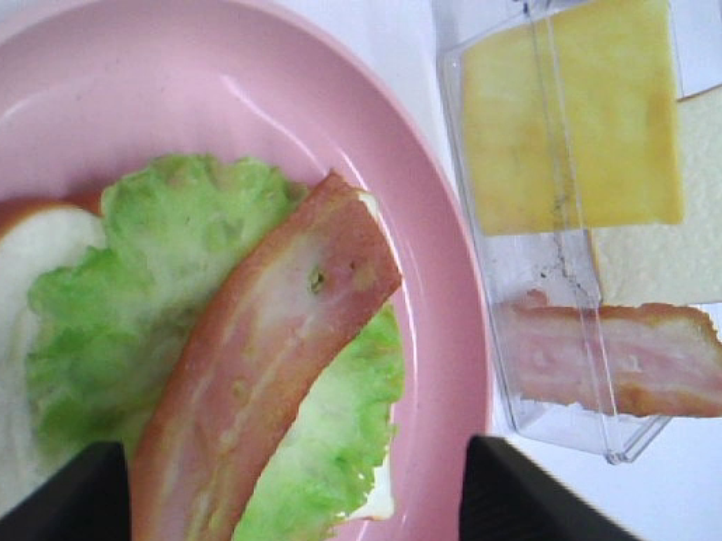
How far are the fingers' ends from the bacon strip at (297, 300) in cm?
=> approximately 7.4 cm
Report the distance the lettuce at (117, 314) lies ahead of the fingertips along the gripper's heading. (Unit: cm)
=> approximately 4.7 cm
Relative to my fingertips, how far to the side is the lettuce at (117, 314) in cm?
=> left 4.0 cm
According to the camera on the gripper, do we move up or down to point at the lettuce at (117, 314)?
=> up
